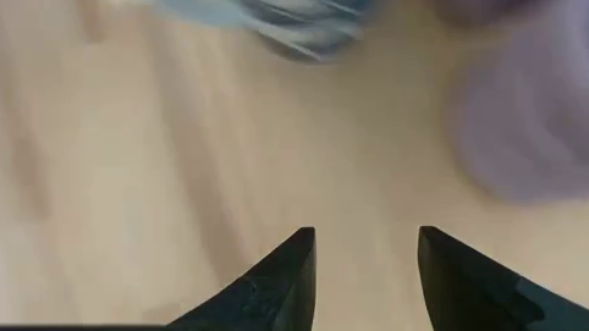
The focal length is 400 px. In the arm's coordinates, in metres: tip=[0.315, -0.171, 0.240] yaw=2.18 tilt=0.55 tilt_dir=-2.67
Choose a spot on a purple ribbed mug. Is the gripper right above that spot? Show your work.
Purple ribbed mug: at (588, 115)
Where the gripper would land: (324, 246)
Error right in the image ≈ 0.070 m
Error up in the image ≈ 0.040 m
Image right, in the arm's axes = (cos(yaw), sin(yaw)) = (cos(2.18), sin(2.18)) = (-0.572, 0.820)
Image up, in the arm's axes = (-sin(yaw), cos(yaw)) = (-0.820, -0.572)
Move = error right × image right + error up × image up = 0.070 × (-0.572, 0.820) + 0.040 × (-0.820, -0.572) = (-0.073, 0.035) m
Target = tip + move = (0.315, -0.171) + (-0.073, 0.035) = (0.242, -0.136) m
Distance to move = √((-0.073)² + 0.035²) = 0.081 m
Lined up (within 0.02 m)? 0.081 ≥ 0.02, so no
